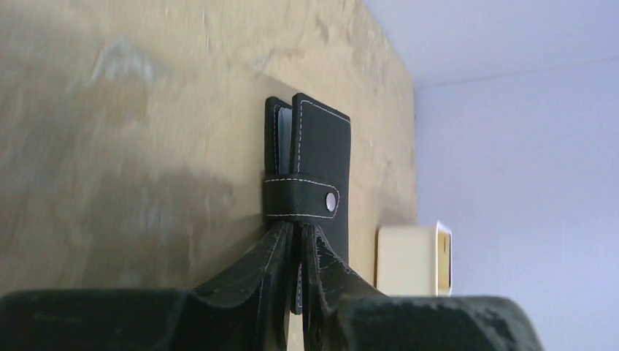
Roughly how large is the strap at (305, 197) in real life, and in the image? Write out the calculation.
True span ~ 4.2 cm
Edge pixels: (263, 197), (339, 197)
Span in the image = 339 - 263 = 76 px
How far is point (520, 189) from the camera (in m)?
0.56
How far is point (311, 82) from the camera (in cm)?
21.0
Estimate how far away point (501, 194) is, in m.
0.57
